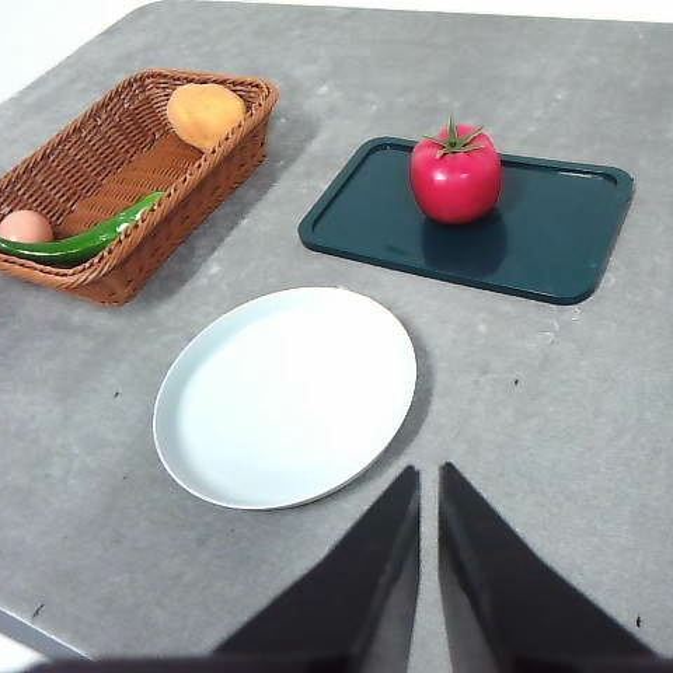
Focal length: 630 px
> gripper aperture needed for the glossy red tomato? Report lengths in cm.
7.6
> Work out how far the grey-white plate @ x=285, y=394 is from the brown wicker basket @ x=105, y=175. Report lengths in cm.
36.5
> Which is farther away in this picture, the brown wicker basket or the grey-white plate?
brown wicker basket
